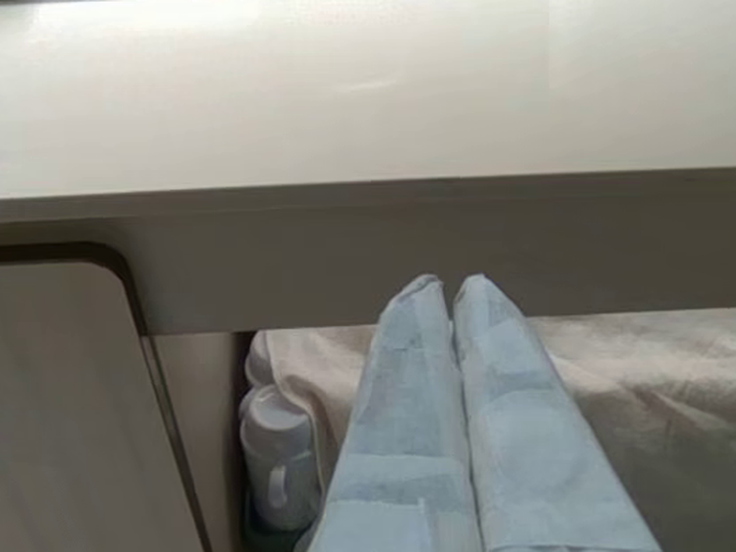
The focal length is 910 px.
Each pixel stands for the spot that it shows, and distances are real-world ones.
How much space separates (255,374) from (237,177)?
0.368 m

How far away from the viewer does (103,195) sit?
0.434 meters

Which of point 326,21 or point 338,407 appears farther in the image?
point 338,407

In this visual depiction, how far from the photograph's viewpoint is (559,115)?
18.72 inches

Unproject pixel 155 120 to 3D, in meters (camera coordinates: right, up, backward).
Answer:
(-0.111, 0.080, -0.482)

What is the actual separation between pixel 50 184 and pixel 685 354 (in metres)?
0.543

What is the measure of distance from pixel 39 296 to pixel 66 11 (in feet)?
0.691

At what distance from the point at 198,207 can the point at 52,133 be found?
9.7cm

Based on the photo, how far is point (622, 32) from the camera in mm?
540

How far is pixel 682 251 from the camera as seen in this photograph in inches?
18.71

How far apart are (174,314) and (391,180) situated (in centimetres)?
14.7

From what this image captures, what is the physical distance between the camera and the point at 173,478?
1.877 feet

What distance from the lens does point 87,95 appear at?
1.654 ft

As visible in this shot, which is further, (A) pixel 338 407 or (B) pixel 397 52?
(A) pixel 338 407

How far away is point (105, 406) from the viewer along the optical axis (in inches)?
20.53

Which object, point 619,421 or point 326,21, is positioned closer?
point 326,21

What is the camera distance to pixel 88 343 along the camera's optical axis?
488 mm

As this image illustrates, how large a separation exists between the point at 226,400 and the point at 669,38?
441 mm

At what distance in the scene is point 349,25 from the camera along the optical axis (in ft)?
1.820

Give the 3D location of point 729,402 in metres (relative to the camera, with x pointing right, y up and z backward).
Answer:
(0.301, -0.105, -0.745)

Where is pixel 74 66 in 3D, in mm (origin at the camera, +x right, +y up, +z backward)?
(-168, 119, -529)
